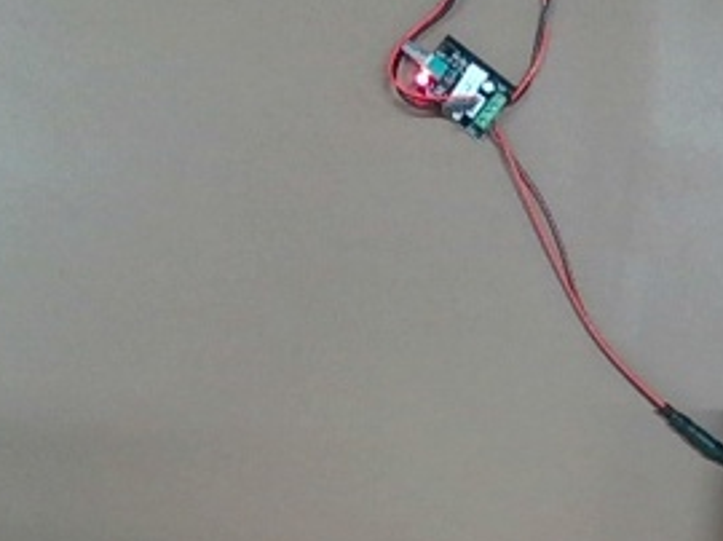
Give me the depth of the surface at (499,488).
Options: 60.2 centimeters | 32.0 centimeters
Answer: 60.2 centimeters
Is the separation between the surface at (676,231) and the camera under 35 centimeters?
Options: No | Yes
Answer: No
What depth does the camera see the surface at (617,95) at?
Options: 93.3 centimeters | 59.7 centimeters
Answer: 59.7 centimeters
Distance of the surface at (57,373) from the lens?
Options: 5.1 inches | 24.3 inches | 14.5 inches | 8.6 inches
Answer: 24.3 inches
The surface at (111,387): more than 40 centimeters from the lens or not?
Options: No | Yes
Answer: Yes
